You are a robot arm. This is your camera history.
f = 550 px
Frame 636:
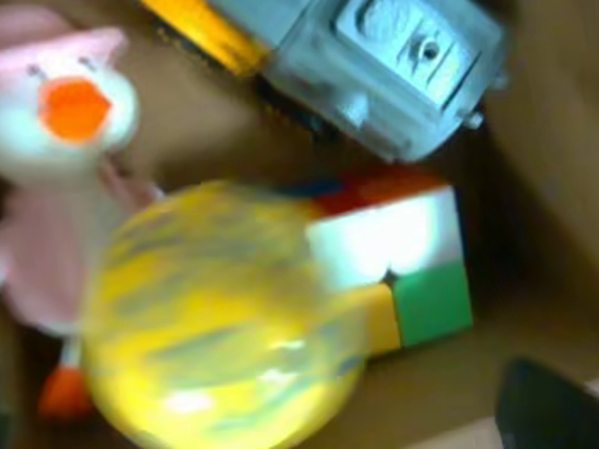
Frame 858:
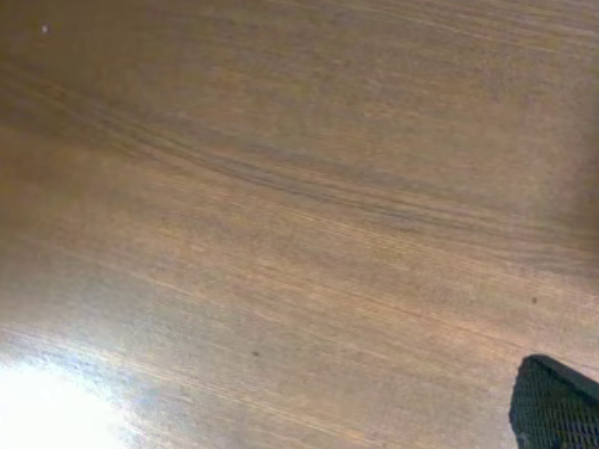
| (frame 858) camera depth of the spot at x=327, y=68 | 475 millimeters. |
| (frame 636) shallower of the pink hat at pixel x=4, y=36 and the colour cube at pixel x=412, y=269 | The pink hat. |
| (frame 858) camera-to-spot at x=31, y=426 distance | 492 millimeters. |
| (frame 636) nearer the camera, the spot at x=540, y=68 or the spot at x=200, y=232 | The spot at x=200, y=232. |
